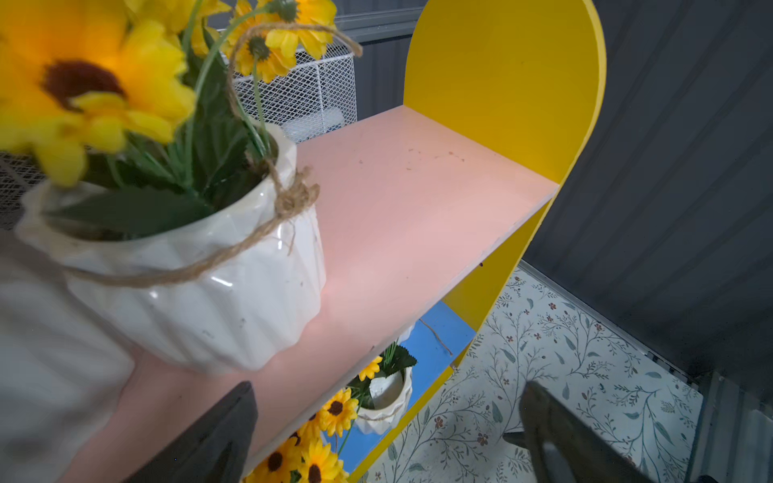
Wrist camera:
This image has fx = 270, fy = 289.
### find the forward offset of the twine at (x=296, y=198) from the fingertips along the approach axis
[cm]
3.7

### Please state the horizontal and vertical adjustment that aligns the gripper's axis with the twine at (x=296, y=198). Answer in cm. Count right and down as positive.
-3.4, -5.5

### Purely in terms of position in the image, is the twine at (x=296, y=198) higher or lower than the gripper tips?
higher

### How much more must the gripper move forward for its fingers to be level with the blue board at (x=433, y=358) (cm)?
22.1

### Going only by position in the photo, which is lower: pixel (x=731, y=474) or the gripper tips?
pixel (x=731, y=474)

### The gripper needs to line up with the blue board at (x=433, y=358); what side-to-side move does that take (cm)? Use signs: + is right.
6.9

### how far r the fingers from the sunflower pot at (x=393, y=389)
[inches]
9.6

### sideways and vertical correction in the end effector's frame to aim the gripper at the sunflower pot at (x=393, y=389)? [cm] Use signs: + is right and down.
0.8, 19.6

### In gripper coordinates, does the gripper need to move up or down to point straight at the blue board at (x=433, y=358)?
down

